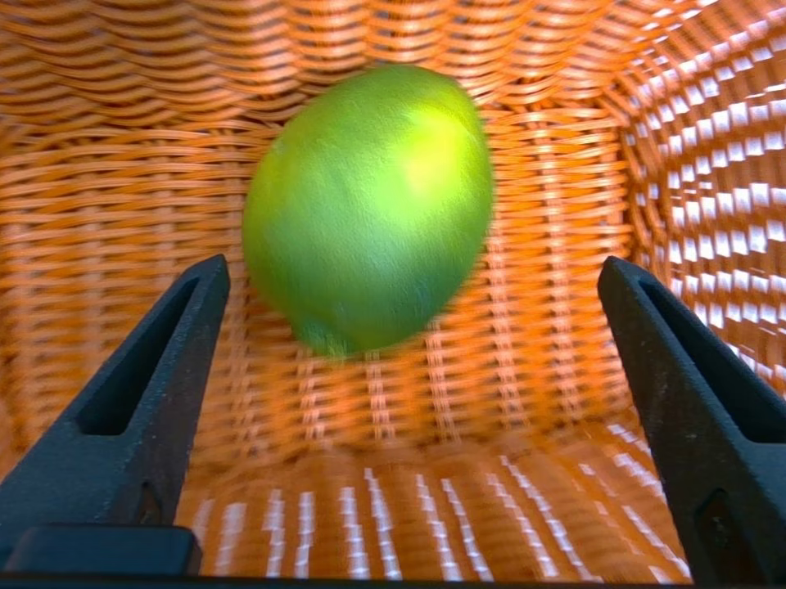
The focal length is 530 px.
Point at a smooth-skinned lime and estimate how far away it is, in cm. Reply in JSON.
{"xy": [369, 208], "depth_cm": 14.1}
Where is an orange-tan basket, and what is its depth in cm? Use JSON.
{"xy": [83, 204], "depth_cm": 18.4}
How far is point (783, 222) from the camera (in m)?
0.153
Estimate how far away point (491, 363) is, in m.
0.199
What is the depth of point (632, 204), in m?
0.201
